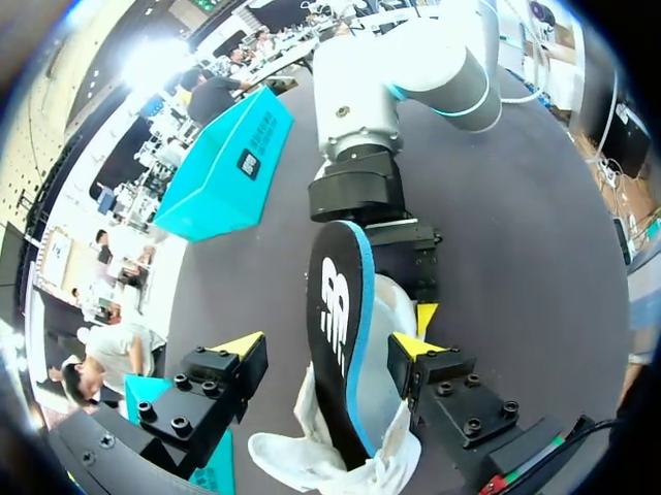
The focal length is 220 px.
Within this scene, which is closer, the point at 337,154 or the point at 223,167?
the point at 337,154

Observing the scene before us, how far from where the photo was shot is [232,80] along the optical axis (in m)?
1.22

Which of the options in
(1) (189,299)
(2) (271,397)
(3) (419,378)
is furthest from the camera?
(1) (189,299)

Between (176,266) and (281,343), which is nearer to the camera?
(281,343)

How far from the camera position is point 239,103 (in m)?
0.49

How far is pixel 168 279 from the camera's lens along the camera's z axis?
2.31 metres

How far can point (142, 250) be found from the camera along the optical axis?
9.262 feet

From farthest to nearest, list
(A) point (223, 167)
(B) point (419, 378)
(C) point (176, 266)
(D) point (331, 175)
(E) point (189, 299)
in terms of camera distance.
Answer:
1. (C) point (176, 266)
2. (E) point (189, 299)
3. (A) point (223, 167)
4. (D) point (331, 175)
5. (B) point (419, 378)

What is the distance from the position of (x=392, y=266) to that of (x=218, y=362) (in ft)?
0.75

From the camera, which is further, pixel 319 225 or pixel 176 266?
pixel 176 266

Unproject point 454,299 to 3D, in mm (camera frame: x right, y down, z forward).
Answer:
(140, 52, 209)

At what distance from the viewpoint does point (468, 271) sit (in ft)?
0.69

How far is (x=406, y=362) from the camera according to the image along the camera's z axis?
77mm

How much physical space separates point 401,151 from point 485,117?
6.34 inches

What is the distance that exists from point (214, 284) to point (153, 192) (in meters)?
5.12

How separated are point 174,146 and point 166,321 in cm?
402.1

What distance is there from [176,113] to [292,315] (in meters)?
6.11

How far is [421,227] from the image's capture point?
0.18 m

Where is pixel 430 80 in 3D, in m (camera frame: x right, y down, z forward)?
(0.100, -0.169, 0.147)

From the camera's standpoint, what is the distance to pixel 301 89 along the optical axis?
648mm

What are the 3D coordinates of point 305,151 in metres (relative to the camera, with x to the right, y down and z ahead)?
(-0.051, -0.223, 0.442)

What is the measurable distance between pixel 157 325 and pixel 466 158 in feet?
10.87

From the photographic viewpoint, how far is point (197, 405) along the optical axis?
0.147ft
